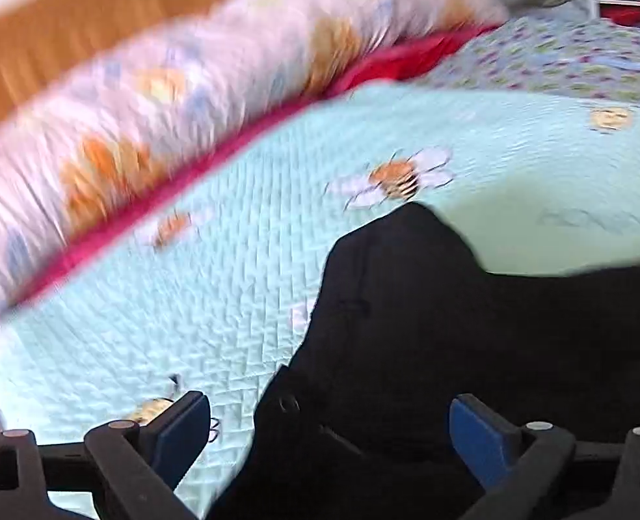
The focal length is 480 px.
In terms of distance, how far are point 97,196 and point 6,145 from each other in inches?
7.10

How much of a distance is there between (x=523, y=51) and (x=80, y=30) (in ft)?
3.505

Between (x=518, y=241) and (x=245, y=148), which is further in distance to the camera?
(x=245, y=148)

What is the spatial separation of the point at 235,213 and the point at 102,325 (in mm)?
248

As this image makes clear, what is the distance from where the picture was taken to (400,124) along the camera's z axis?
31.90 inches

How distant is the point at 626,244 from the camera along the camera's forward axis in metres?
0.415

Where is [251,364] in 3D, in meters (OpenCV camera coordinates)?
(-0.063, 0.095, 0.432)

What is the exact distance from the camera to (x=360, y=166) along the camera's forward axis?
0.713 metres

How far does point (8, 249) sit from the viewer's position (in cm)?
60.4

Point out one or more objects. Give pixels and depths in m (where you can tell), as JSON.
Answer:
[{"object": "wooden headboard", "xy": [134, 11], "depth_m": 1.013}, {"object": "garment", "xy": [493, 330]}]

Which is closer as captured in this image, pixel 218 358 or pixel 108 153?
pixel 218 358

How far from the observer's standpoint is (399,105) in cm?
89.4

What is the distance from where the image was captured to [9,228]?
60.4 centimetres

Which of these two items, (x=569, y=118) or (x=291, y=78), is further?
(x=291, y=78)

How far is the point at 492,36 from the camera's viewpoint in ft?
4.102

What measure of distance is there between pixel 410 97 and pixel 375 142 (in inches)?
8.33

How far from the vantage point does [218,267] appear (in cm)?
59.2

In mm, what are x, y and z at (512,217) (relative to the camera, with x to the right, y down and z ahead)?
(214, -50, 507)
